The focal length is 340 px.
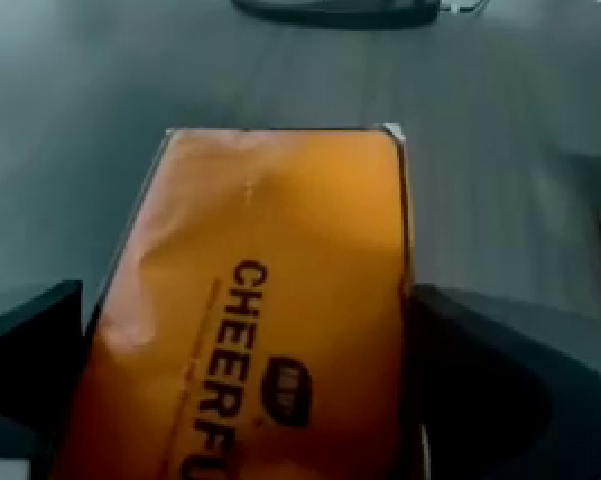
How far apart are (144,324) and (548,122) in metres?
0.276

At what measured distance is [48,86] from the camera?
19.4 cm

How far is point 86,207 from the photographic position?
0.518 feet

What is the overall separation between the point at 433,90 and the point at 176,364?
22.6 cm

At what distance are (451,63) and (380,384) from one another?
239 millimetres

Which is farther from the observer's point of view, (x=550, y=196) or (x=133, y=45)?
(x=133, y=45)

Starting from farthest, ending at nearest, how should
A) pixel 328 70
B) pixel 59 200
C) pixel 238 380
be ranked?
pixel 328 70, pixel 59 200, pixel 238 380

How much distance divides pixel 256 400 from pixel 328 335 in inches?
1.06

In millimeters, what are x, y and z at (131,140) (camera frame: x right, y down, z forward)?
(-101, -56, 180)

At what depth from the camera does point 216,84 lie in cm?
20.6

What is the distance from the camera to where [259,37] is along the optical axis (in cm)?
23.4

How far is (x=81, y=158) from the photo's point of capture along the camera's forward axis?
17.0cm

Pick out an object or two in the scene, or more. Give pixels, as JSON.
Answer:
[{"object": "orange packet", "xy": [267, 238]}]

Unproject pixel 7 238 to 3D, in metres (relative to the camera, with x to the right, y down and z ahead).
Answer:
(-0.152, 0.010, 0.144)

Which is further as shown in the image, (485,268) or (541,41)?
(541,41)

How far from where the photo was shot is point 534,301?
0.158 metres

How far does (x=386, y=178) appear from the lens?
0.385 feet

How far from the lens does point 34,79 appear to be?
7.74 inches
